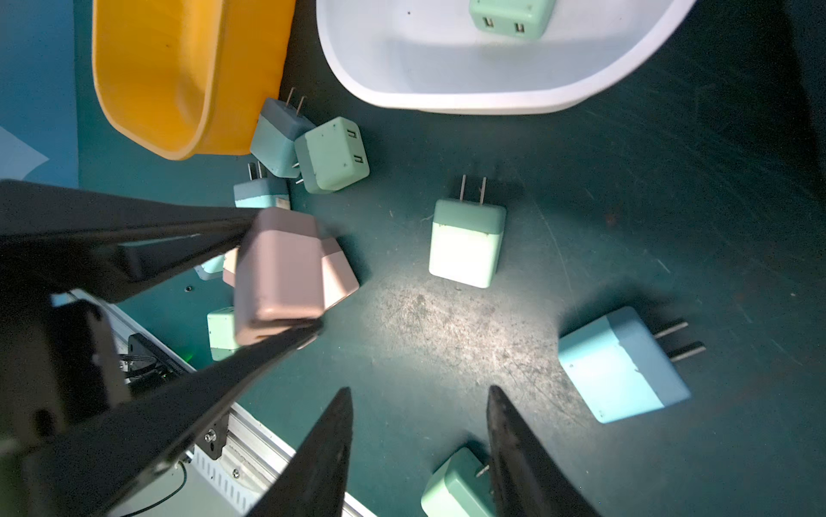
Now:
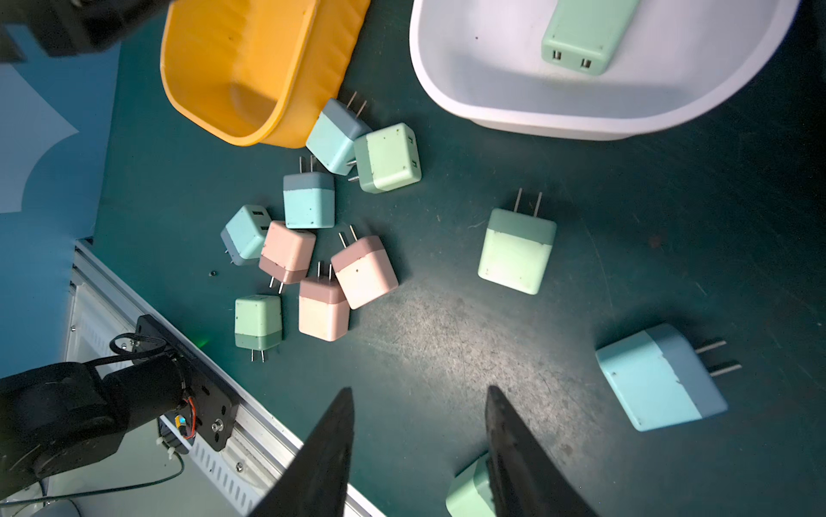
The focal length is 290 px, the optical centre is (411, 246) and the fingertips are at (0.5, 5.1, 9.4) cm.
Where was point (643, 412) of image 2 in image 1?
[603, 403]
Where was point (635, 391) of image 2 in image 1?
[593, 382]
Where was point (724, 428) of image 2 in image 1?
[695, 412]
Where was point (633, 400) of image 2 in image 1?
[592, 392]
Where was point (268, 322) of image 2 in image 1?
[238, 334]
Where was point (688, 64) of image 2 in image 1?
[623, 11]
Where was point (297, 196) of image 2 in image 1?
[248, 204]
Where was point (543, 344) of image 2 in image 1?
[506, 336]
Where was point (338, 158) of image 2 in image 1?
[282, 161]
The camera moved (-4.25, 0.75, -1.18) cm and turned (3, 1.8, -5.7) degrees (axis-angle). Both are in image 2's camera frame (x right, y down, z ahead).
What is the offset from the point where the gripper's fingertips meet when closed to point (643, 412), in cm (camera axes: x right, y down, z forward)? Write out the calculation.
Same point in image 1: (603, 403)
Lens distortion: small
Corrected for the turn = (603, 403) rotated by (-3, -1.8, 5.7) degrees = (579, 438)
Disparity in x = 579 − 643 = -64 px
Pixels from centre = 579 − 411 = 168 px
Depth = (focal length × move right − pixels from centre × move ahead) / disparity = (290 × (-4.25) − 168 × (-1.18)) / (-64) = (-1232.5 − (-198.24)) / (-64) = -1034.26 / (-64) = 16.2 cm
Right of the camera ≈ 13.0 cm
Down from the camera ≈ 8.7 cm
From the fingertips = (right, down, depth) − fingertips = (13.0, 8.7, 16.2) − (0.5, 5.1, 9.4) = (12.5, 3.6, 6.8) cm
Between the fingers? no
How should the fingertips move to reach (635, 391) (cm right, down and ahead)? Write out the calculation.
Same point in image 1: (593, 382)
Lens distortion: small
Corrected for the turn = (593, 382) rotated by (-3, -1.8, 5.7) degrees = (570, 416)
Disparity in x = 570 − 635 = -65 px
Pixels from centre = 570 − 411 = 159 px
Depth = (focal length × move right − pixels from centre × move ahead) / disparity = (290 × (-4.25) − 159 × (-1.18)) / (-65) = (-1232.5 − (-187.62)) / (-65) = -1044.88 / (-65) = 16.1 cm
Right of the camera ≈ 12.4 cm
Down from the camera ≈ 7.5 cm
From the fingertips = (right, down, depth) − fingertips = (12.4, 7.5, 16.1) − (0.5, 5.1, 9.4) = (11.9, 2.4, 6.7) cm
Between the fingers? no
